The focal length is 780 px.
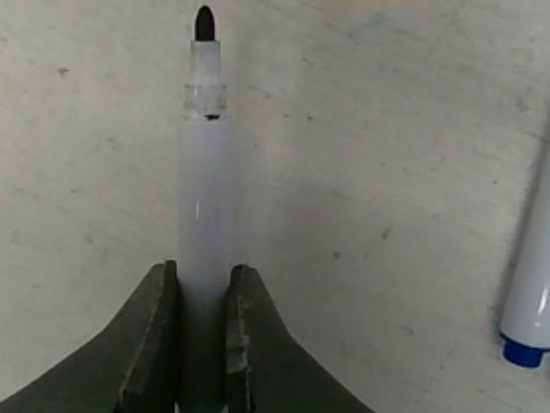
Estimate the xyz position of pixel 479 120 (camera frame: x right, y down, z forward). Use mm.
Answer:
(36, -15, 140)

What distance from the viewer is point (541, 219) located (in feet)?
0.457

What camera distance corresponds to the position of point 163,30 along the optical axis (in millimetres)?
147

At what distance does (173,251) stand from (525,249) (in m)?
0.068

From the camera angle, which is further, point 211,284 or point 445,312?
point 445,312

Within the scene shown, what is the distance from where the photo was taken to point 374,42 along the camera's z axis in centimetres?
14.0

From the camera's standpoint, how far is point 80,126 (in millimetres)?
156

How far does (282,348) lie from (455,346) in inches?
2.34

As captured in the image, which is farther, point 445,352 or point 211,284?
point 445,352

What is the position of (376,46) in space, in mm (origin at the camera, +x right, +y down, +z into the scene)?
(18, -29, 140)

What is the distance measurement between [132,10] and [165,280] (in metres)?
0.052

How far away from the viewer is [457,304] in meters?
0.149

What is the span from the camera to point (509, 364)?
15.1 centimetres

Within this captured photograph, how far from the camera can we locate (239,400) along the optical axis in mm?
87

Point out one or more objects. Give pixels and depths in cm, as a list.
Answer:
- white pen (203,137): 12.1 cm

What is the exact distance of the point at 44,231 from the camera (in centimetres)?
16.3
